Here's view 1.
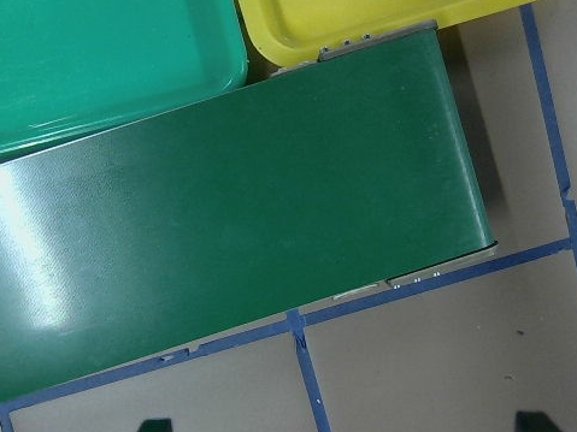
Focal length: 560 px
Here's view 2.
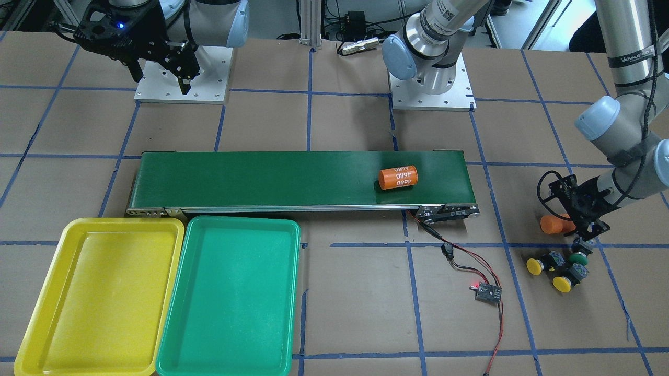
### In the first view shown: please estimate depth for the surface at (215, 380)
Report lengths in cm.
around 45.1 centimetres

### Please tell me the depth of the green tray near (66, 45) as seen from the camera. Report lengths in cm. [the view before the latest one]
around 42.2 centimetres

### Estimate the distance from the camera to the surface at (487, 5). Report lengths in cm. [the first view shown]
around 40.2 centimetres

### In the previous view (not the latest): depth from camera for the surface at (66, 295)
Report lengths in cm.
around 36.9 centimetres

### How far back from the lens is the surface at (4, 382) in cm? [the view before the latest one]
around 37.1 centimetres

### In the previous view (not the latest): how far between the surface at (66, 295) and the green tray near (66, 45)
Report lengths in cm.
around 18.8 centimetres

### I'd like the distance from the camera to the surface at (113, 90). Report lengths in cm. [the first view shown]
around 42.6 centimetres

